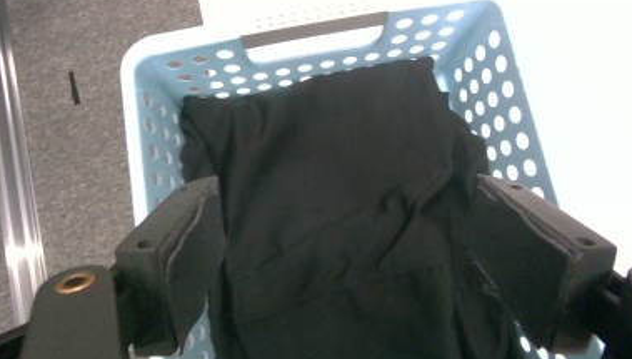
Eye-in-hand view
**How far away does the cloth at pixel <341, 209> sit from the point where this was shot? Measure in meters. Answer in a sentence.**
Measured from the camera, the cloth at pixel <341, 209> is 0.236 m away.

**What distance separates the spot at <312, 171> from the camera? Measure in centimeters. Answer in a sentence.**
The spot at <312, 171> sits 23.8 cm from the camera.

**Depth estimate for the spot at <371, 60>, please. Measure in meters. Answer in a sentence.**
The z-distance from the camera to the spot at <371, 60> is 0.239 m.

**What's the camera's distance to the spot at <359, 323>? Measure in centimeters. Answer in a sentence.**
The estimated depth of the spot at <359, 323> from the camera is 22.9 cm.

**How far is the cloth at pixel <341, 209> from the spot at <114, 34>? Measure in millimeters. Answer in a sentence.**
The vector from the cloth at pixel <341, 209> to the spot at <114, 34> has a length of 1023 mm.

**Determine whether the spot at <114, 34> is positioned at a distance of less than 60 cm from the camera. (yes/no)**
No

